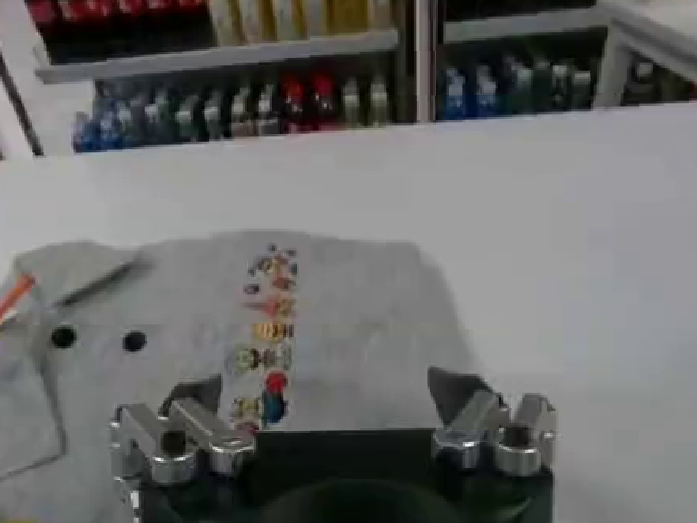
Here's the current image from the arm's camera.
camera to pixel (259, 90) distance pls From the lens, pixel (259, 90) is about 1445 millimeters away.
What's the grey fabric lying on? It's lying on a white table.
How far is pixel (30, 436) from me, looking through this camera? The estimated depth of pixel (30, 436) from the camera is 271 millimeters.
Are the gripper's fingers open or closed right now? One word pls Open
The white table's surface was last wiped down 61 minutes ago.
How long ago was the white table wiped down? 61 minutes ago
How much farther from the viewer is the shirt at (198, 346) than pixel (38, 449)? In this image, the shirt at (198, 346) is behind pixel (38, 449) by roughly 57 millimeters.
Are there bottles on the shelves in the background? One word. Yes
What is the distance between the camera and pixel (440, 348)? The estimated depth of pixel (440, 348) from the camera is 307 millimeters.
